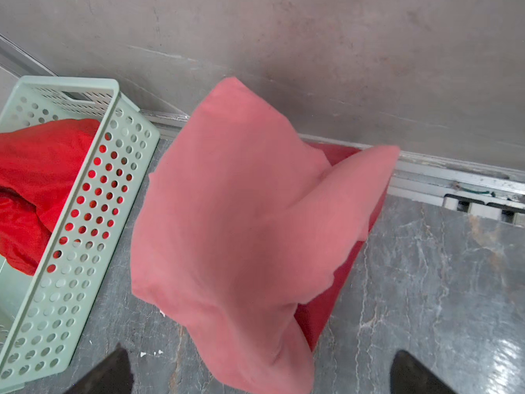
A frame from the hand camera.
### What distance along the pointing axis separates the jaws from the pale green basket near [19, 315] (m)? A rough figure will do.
0.13

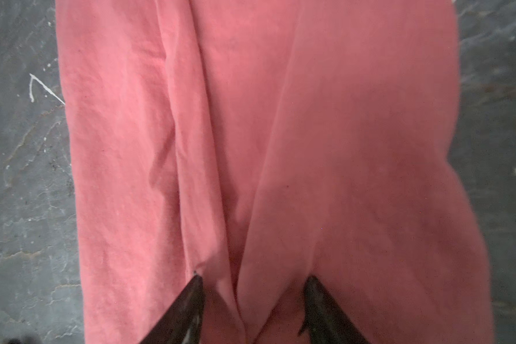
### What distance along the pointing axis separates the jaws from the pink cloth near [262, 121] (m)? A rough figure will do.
0.04

